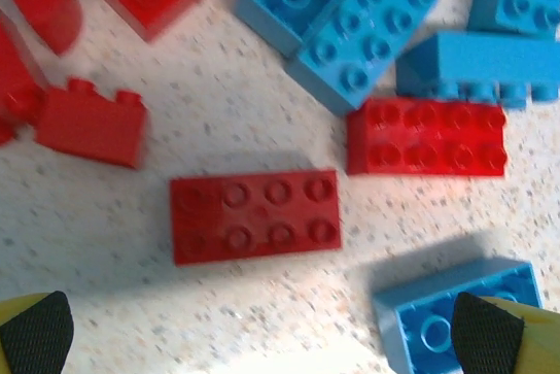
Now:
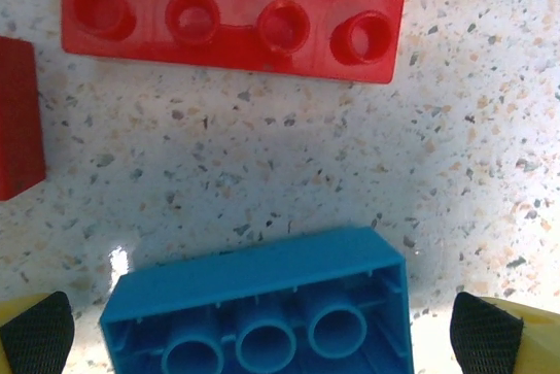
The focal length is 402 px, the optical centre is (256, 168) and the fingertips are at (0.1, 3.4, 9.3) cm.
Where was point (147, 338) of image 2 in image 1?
[413, 320]
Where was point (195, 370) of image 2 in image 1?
[434, 340]
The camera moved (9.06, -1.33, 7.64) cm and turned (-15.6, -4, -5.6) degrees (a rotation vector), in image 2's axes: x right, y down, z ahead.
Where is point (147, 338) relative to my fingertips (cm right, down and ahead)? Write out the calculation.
In image 1: (413, 320)
Lens distortion: small
With the camera's turn undone = (413, 320) rotated by (15.6, 4, 5.6) degrees = (425, 222)
Parallax in x = 425 − 147 = 278 px
Pixels from centre = 425 − 256 = 169 px
Depth = (focal length × move right − pixels from centre × move ahead) / parallax = (402 × 9.06 − 169 × 7.64) / 278 = (3642.12 − 1291.16) / 278 = 2350.96 / 278 = 8.5 cm
Right of the camera = (x − centre x) × depth / focal length = (147 − 256) × 8.5 / 402 = -2.3 cm
Down from the camera = (y − centre y) × depth / focal length = (338 − 168) × 8.5 / 402 = 3.6 cm
Offset = (right, down, depth) − fingertips = (-2.3, 3.6, 8.5) − (0.1, 3.4, 9.3) = (-2.4, 0.2, -0.8) cm
Would closing now pinch that exact spot? maybe
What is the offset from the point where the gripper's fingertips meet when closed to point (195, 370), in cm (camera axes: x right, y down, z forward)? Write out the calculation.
In image 1: (434, 340)
Lens distortion: small
With the camera's turn undone = (434, 340) rotated by (15.6, 4, 5.6) degrees = (441, 241)
Parallax in x = 441 − 195 = 246 px
Pixels from centre = 441 − 256 = 185 px
Depth = (focal length × move right − pixels from centre × move ahead) / parallax = (402 × 9.06 − 185 × 7.64) / 246 = (3642.12 − 1413.4) / 246 = 2228.72 / 246 = 9.1 cm
Right of the camera = (x − centre x) × depth / focal length = (195 − 256) × 9.1 / 402 = -1.4 cm
Down from the camera = (y − centre y) × depth / focal length = (370 − 168) × 9.1 / 402 = 4.6 cm
Offset = (right, down, depth) − fingertips = (-1.4, 4.6, 9.1) − (0.1, 3.4, 9.3) = (-1.5, 1.2, -0.2) cm
Would closing now pinch that exact spot? yes
